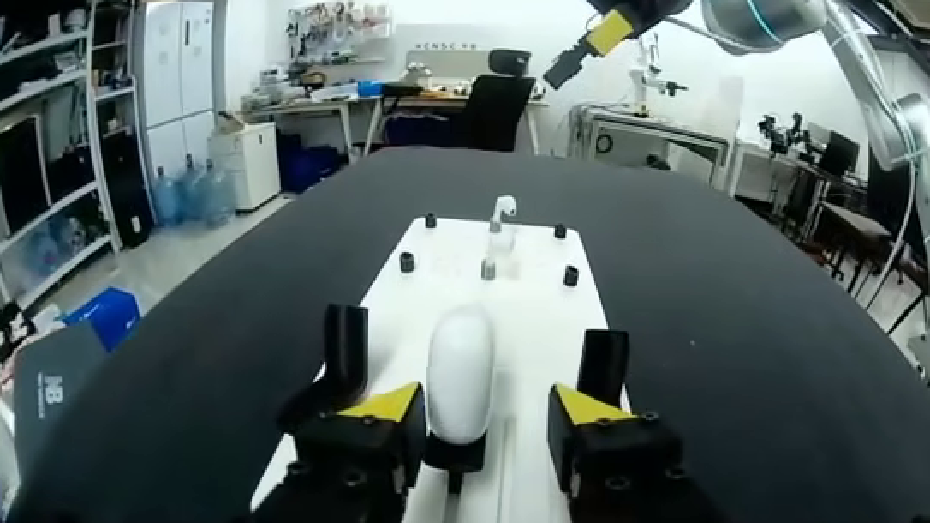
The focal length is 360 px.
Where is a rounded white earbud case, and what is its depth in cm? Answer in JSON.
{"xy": [459, 374], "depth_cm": 11.3}
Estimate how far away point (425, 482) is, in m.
0.121
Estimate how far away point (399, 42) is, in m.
2.697
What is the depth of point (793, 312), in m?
0.243
